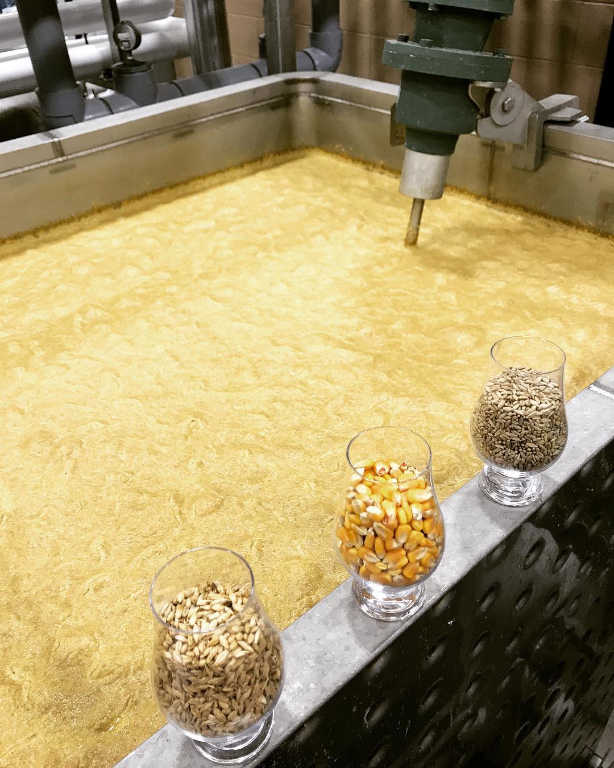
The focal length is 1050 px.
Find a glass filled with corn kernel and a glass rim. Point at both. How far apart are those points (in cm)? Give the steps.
Glass filled with corn kernel: at (388, 520), depth ≈ 56.8 cm
Glass rim: at (219, 626), depth ≈ 51.7 cm
Gap in the image plane ≈ 9.9 cm
Depth gap = 56.8 − 51.7 = 5.1 cm
Straight-line distance = √(gap in the image plane² + depth gap²) = √(9.9² + 5.1²) = 11.1 cm
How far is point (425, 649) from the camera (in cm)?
60.7
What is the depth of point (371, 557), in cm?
57.3
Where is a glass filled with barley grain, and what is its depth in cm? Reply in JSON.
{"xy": [214, 654], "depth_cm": 52.6}
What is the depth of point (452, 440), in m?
0.799
